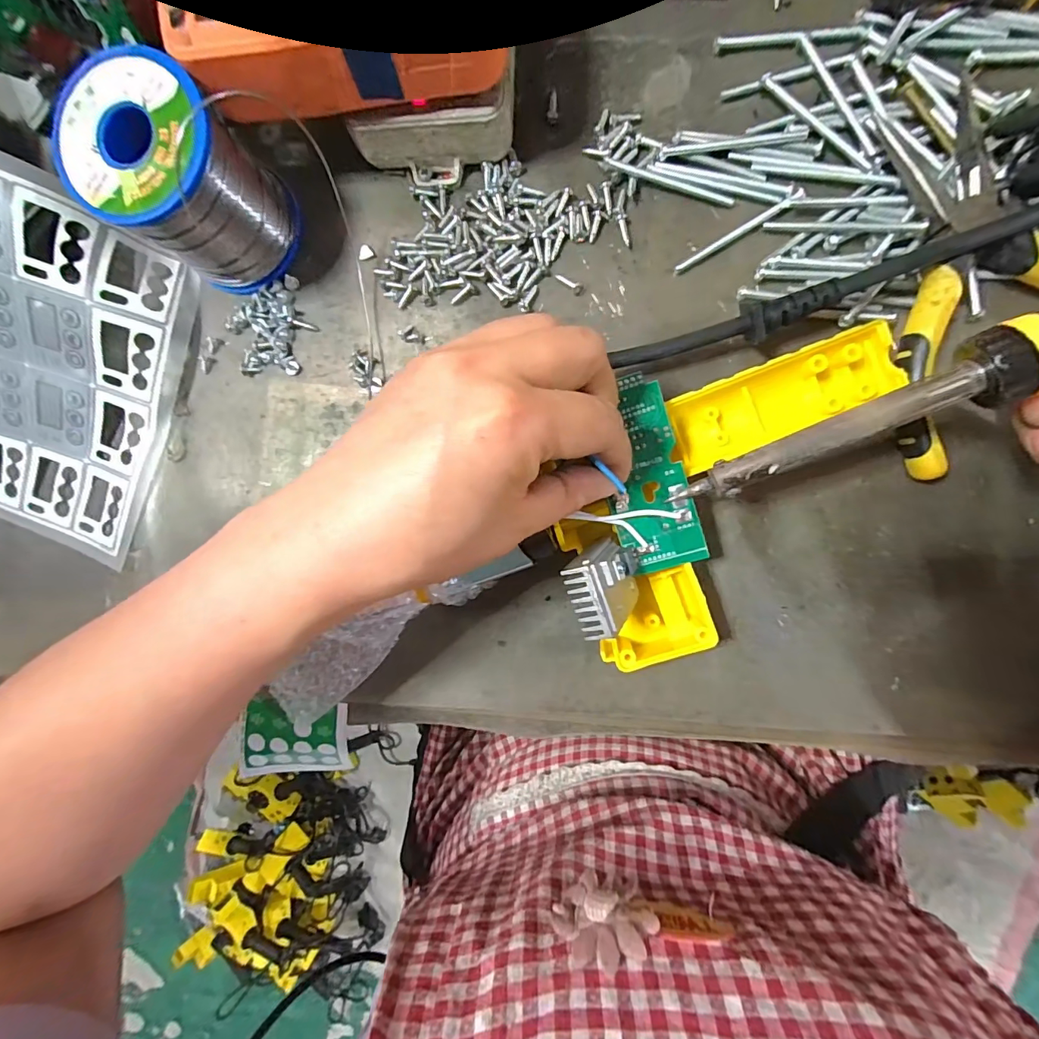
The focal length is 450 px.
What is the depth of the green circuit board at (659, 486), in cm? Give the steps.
Edges: (618, 381), (674, 567)
Physical size ≈ 8.1 cm
Size in pixels = √((674 - 618)² + (567 - 381)²) = 194 px
Distance = focal length · physical size / size in pixels = 450 · 8.1 / 194 = 18.8 cm
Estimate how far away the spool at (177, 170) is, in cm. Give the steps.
Edges: (78, 66), (268, 285)
Physical size ≈ 13.2 cm
Size in pixels = √((268 - 78)² + (285 - 66)²) = 290 px
Distance = focal length · physical size / size in pixels = 450 · 13.2 / 290 = 20.5 cm
